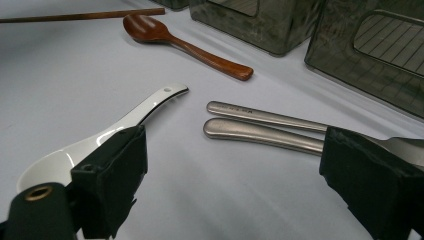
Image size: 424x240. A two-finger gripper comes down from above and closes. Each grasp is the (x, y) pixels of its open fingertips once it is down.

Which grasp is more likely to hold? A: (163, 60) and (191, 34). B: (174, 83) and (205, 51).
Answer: A

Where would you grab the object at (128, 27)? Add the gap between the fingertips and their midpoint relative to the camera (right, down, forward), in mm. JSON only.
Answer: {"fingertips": [[172, 55], [191, 41]], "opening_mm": 32, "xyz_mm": [-32, -80, 240]}

